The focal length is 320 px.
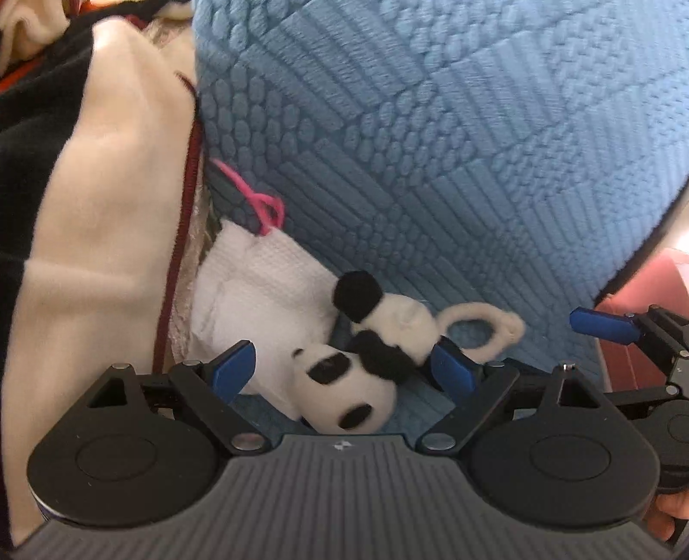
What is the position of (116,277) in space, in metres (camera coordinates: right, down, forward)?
(-0.086, 0.002, 0.099)

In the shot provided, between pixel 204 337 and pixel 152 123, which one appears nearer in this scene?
pixel 152 123

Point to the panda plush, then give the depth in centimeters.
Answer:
[366,366], 17.0 centimeters

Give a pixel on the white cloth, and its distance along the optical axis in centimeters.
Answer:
(259,284), 18.5 centimeters

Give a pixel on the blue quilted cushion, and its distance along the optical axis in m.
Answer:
(452,151), 0.165 m

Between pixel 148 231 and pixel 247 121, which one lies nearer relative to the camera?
pixel 148 231

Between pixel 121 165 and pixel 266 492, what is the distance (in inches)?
4.87

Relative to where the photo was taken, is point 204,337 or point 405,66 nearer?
point 405,66

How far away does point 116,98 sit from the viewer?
0.096 metres

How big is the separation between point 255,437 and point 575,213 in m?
0.247

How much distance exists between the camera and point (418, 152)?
16.8cm

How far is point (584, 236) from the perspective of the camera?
209 mm

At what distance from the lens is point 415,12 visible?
10.6 cm

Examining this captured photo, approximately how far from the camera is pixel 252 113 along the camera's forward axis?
0.463ft

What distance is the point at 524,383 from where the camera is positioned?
3.31 inches

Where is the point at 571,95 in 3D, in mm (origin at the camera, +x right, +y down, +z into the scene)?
(127, -100, 127)

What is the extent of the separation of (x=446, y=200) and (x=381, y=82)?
8.7cm

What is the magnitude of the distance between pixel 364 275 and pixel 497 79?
0.466ft

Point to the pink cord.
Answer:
(259, 203)

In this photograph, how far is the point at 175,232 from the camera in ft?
0.440

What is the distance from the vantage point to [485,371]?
101 mm
